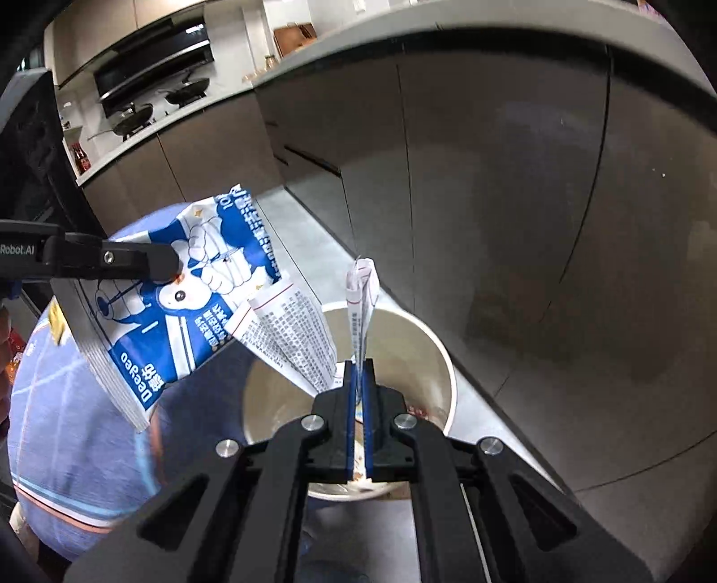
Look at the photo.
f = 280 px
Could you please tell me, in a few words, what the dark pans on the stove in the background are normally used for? Cooking food
For this image, determine the depth of the spot at pixel (459,219). Measure in cm. 38.8 centimetres
What depth does the camera see the spot at pixel (425,462) at, in cm? 6.0 centimetres
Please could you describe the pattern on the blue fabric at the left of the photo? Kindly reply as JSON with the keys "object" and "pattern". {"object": "blue fabric", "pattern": "striped lines"}
From where this photo was taken, how far away is the point at pixel (360,297), in cm? 11.2 centimetres
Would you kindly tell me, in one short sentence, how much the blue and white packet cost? I'm sorry, but I can't tell its price from the photo.
